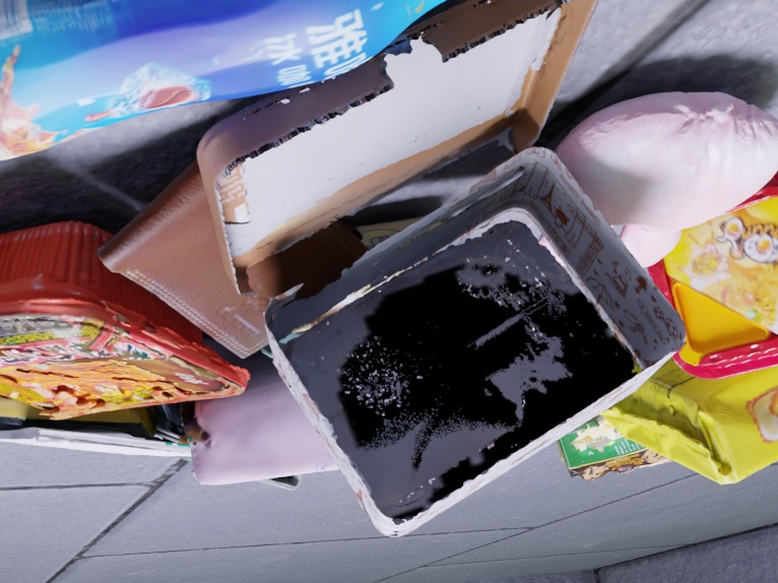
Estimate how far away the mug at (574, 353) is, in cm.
78.1
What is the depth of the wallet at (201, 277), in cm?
49.1
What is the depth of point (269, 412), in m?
0.61
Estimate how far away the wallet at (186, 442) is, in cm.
90.2
